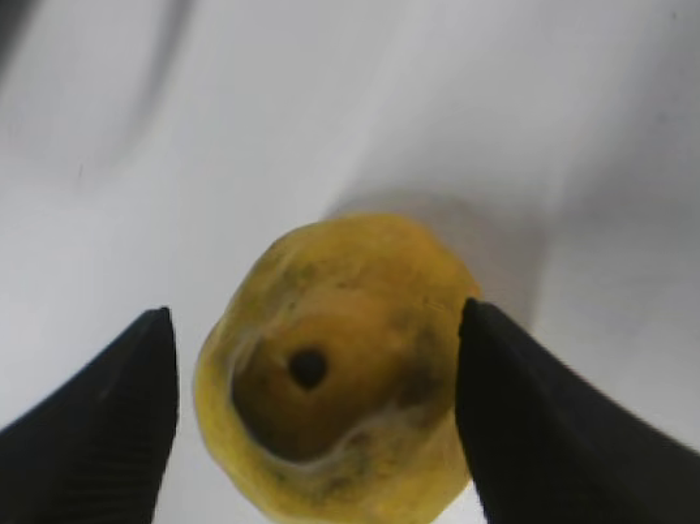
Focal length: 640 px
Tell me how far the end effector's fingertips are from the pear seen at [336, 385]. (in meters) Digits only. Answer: 0.023
